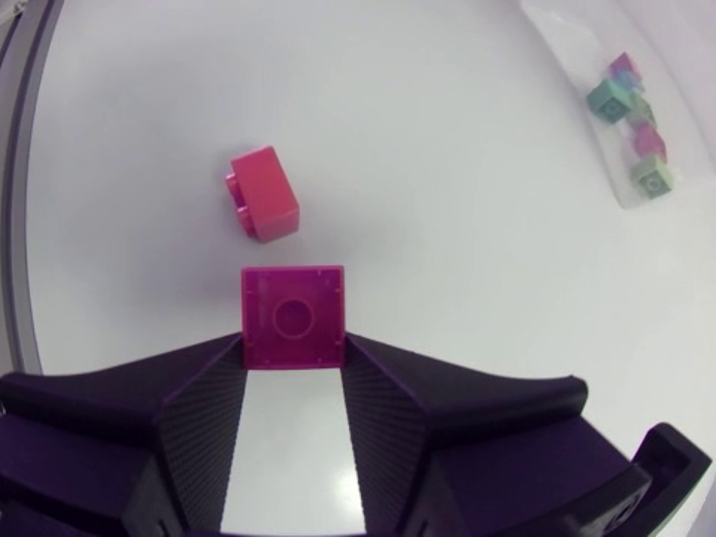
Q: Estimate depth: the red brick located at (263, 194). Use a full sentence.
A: The depth of the red brick located at (263, 194) is 0.128 m.
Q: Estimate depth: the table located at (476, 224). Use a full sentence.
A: The depth of the table located at (476, 224) is 0.179 m.
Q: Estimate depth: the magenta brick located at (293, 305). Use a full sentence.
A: The depth of the magenta brick located at (293, 305) is 0.102 m.
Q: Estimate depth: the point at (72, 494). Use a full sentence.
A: The depth of the point at (72, 494) is 0.021 m.
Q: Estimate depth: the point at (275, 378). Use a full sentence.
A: The depth of the point at (275, 378) is 0.147 m.
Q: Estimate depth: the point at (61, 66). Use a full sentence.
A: The depth of the point at (61, 66) is 0.147 m.
